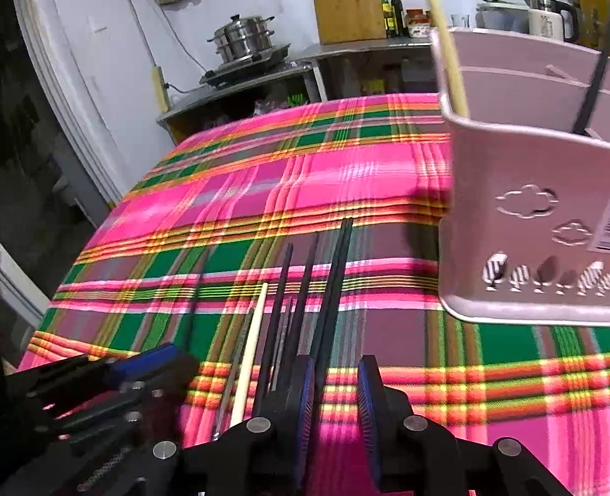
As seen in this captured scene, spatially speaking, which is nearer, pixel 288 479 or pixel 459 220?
pixel 288 479

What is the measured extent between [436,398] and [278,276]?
5.26 inches

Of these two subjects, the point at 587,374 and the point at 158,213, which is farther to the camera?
the point at 158,213

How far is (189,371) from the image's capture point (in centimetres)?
17.3

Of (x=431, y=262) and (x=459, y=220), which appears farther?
(x=431, y=262)

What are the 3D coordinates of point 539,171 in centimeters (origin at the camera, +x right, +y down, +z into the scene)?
(8.4, -3.2, 8.7)

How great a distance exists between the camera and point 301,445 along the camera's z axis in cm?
7.2

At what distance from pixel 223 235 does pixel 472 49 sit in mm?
246

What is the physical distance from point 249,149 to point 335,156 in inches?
6.04

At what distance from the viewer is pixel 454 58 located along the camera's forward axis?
10.3cm

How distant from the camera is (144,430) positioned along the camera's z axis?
108mm

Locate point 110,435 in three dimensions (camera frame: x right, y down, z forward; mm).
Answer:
(-86, 75, 94)

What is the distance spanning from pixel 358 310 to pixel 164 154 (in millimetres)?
1436

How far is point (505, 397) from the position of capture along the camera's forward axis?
4.42 inches

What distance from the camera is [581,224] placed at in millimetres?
91

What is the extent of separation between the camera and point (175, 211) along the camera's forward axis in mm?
349

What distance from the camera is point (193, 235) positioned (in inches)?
11.64

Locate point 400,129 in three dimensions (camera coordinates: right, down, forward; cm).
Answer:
(11.2, -14.8, 34.5)

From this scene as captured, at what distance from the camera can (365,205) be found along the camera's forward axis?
0.809 ft

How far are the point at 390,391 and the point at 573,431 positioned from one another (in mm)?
107

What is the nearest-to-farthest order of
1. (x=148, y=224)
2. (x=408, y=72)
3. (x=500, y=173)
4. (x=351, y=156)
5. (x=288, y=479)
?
(x=288, y=479), (x=500, y=173), (x=351, y=156), (x=148, y=224), (x=408, y=72)

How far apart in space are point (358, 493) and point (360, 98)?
1.773ft

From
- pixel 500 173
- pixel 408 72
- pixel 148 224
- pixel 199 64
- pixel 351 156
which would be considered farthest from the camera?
pixel 199 64
